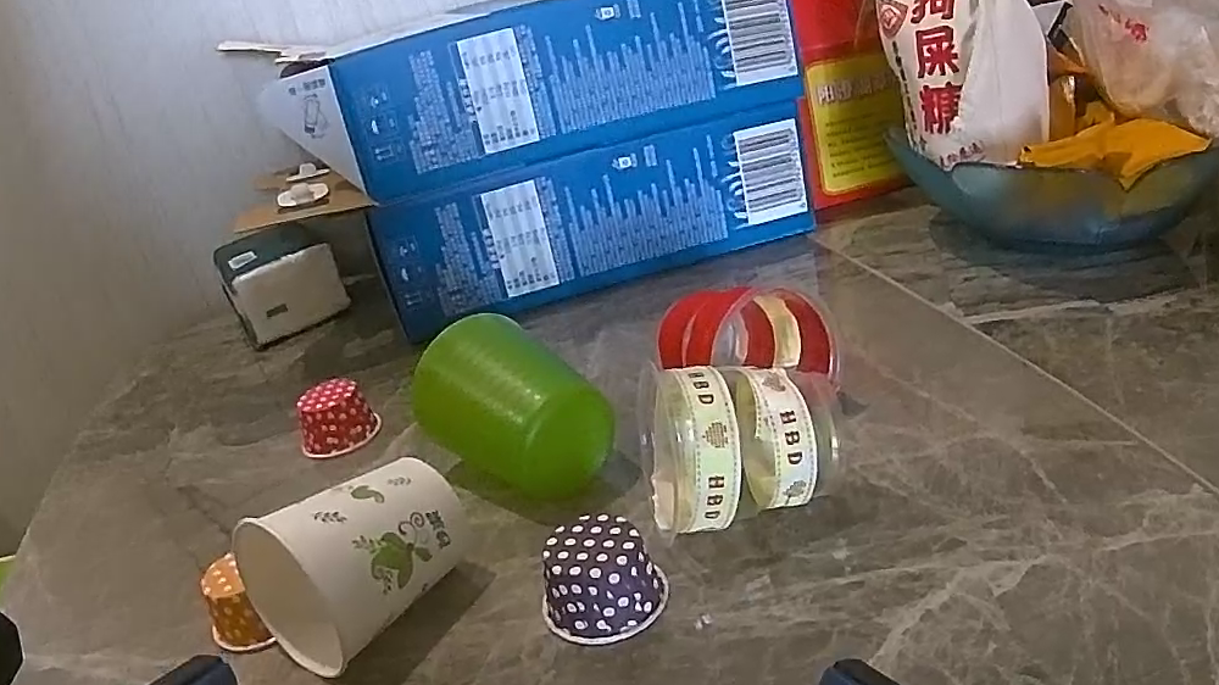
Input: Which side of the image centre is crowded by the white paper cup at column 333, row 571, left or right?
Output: left
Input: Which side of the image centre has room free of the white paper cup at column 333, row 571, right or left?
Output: right
